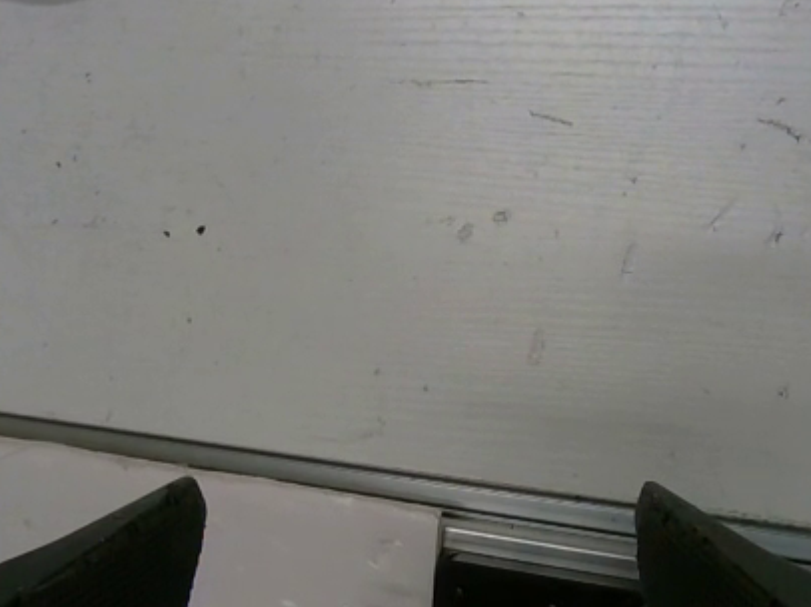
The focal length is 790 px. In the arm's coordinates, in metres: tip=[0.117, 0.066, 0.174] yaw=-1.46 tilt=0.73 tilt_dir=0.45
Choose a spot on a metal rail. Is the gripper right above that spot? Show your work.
Metal rail: pixel (108, 434)
Going straight down, the gripper lands at: (557, 372)
Gap right in the picture ≈ -0.213 m
Gap up in the picture ≈ -0.042 m
Picture right, in the arm's axes = (cos(yaw), sin(yaw)) = (cos(-1.46), sin(-1.46)) = (0.111, -0.994)
Picture up, in the arm's axes = (-sin(yaw), cos(yaw)) = (0.994, 0.111)
Move = gap right × picture right + gap up × picture up = -0.213 × (0.111, -0.994) + (-0.042) × (0.994, 0.111) = (-0.065, 0.207) m
Goal = tip + move = (0.117, 0.066) + (-0.065, 0.207) = (0.052, 0.273) m
Length of the move = √((-0.065)² + 0.207²) = 0.217 m
Lined up (within 0.02 m)? 0.217 ≥ 0.02, so no
